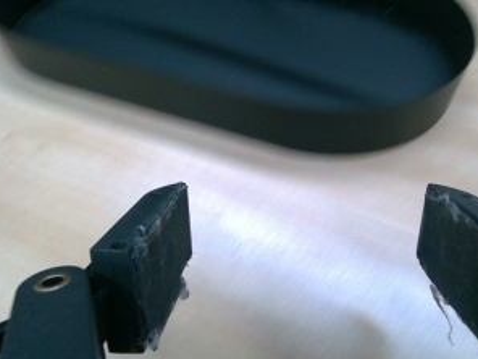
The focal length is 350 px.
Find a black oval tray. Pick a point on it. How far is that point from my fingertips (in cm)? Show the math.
Where the fingertips would meet: at (303, 214), depth ≈ 11.2 cm
Black oval tray: at (322, 76), depth ≈ 20.1 cm
Ahead = object depth − fingertip depth = 20.1 − 11.2 = 8.9 cm
Right of the fingertips ≈ 1.8 cm
Down from the fingertips ≈ -7.3 cm
Total distance = √(ahead² + right² + down²) = √(8.9² + 1.8² + (-7.3)²) = 11.7 cm
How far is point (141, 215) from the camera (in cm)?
7.8
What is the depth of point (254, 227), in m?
0.144
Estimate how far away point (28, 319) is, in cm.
5.3
